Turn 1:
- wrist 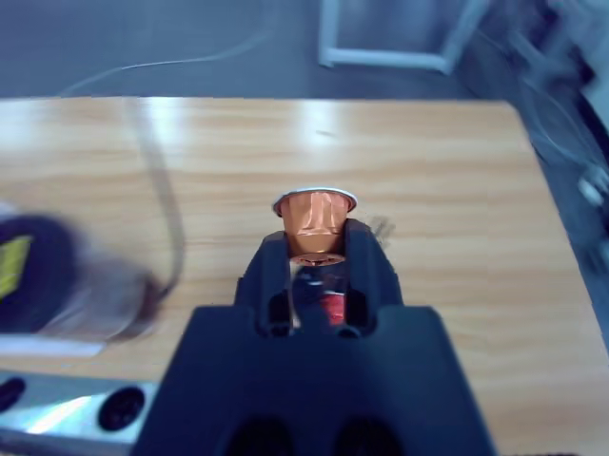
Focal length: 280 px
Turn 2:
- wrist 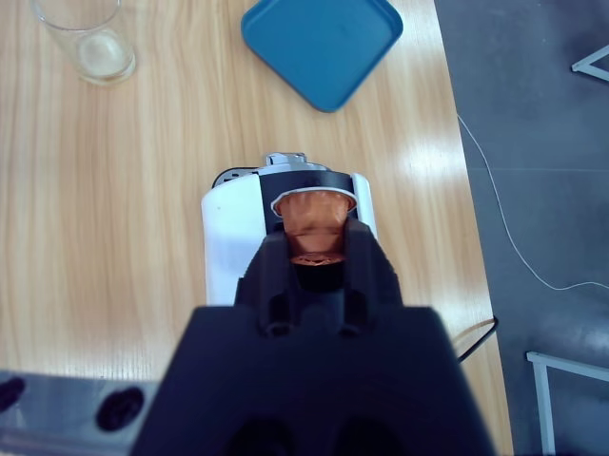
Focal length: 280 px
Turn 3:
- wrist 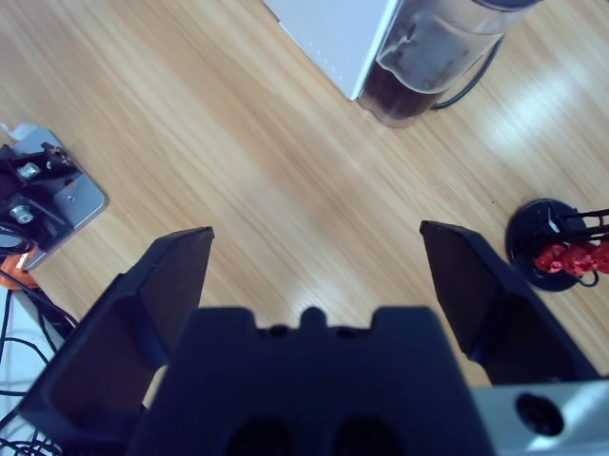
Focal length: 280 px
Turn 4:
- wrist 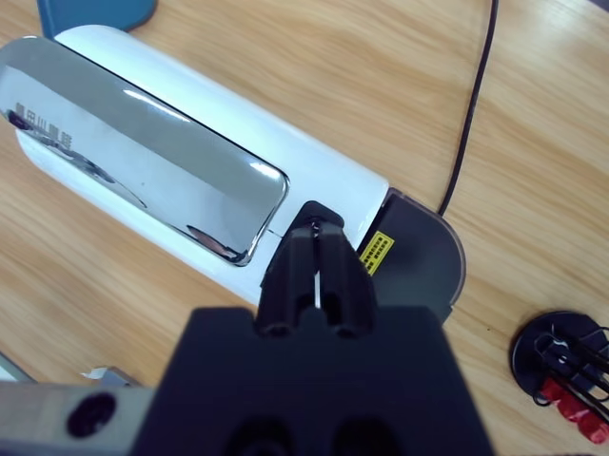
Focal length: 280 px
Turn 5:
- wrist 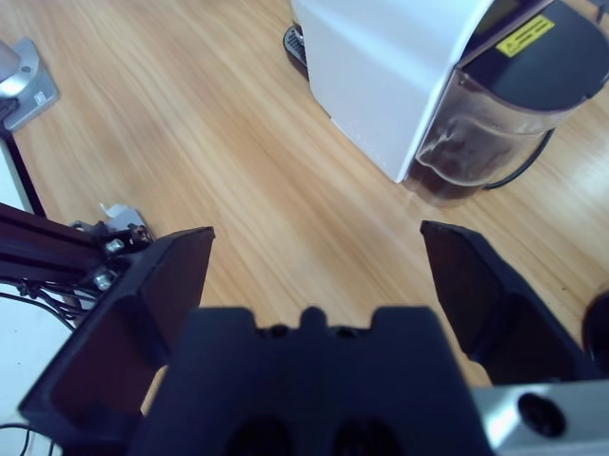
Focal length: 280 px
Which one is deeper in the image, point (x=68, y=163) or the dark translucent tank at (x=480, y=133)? point (x=68, y=163)
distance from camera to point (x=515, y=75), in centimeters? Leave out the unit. 17.4
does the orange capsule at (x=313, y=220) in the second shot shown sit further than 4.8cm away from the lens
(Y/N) Y.
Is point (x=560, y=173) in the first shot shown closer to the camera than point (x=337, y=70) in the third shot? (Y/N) N.
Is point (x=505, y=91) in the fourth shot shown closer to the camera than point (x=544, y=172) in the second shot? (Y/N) Y.
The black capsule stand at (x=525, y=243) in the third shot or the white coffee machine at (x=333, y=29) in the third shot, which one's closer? white coffee machine
